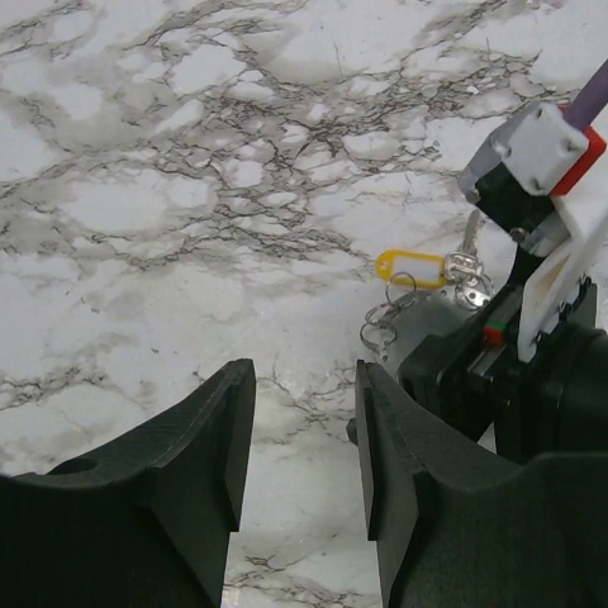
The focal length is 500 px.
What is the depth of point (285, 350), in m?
0.325
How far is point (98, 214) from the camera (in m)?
0.361
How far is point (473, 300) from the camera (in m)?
0.313
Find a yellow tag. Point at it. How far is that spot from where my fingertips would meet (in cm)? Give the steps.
Where the fingertips would meet: at (304, 373), depth ~ 14.9 cm
Yellow tag: at (400, 266), depth ~ 32.9 cm
Ahead = object depth - fingertip depth = 32.9 - 14.9 = 18.0 cm
Right of the fingertips ~ 5.5 cm
Down from the fingertips ~ -4.8 cm
Distance = sqrt(ahead**2 + right**2 + down**2) = sqrt(18.0**2 + 5.5**2 + (-4.8)**2) = 19.4 cm
